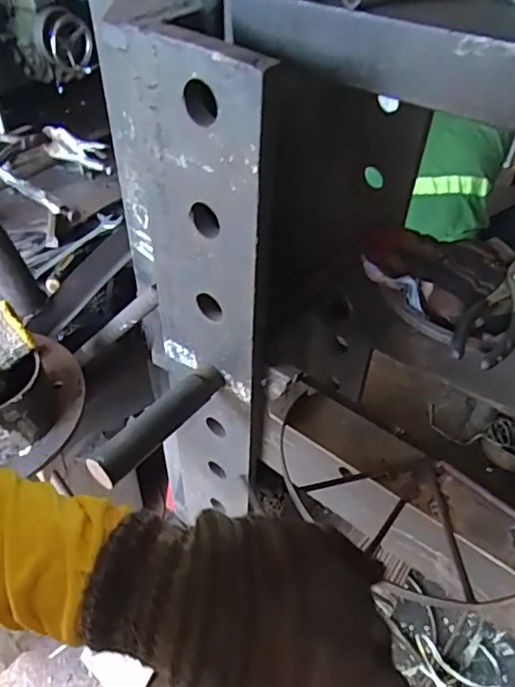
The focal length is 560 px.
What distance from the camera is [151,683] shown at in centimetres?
109.4

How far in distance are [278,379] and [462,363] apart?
310mm

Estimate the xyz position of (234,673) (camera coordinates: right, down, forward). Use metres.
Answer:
(-0.011, 0.153, 0.255)

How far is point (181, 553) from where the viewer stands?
0.931 ft

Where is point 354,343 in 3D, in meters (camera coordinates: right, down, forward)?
(0.146, 0.001, 0.857)

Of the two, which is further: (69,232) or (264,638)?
(69,232)

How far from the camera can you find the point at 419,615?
0.921 metres

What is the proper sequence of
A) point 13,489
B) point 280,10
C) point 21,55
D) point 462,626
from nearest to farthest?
point 13,489 < point 280,10 < point 462,626 < point 21,55

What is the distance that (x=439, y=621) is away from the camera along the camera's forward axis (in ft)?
2.998

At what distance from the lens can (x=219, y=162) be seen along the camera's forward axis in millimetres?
404

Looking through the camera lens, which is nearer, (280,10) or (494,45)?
(494,45)

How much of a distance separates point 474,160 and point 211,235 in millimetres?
1459

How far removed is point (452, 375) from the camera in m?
0.749

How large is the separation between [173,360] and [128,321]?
0.218ft

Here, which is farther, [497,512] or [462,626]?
[462,626]

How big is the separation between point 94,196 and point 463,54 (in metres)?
0.887

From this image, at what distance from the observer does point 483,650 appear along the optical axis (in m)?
0.890

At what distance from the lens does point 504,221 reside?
184.7 centimetres

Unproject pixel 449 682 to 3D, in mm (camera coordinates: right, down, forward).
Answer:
(290, 517, 853)

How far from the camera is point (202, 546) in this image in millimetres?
281

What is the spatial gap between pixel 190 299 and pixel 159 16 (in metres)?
0.237

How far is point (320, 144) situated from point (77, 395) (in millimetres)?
418

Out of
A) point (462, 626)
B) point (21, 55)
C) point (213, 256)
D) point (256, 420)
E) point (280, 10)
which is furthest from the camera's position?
point (21, 55)
